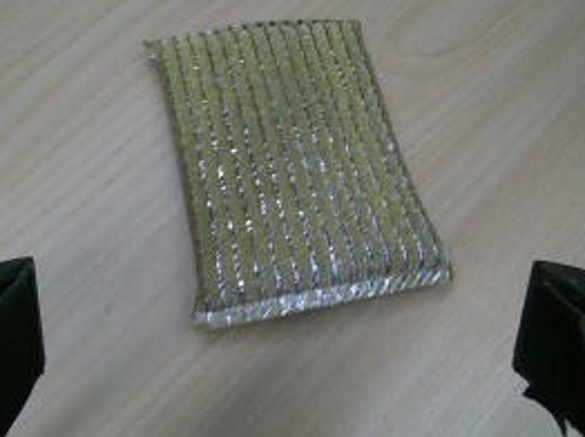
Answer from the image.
Grasp planning: width of the glittery yellow cloth, in centimeters?
8.5 cm
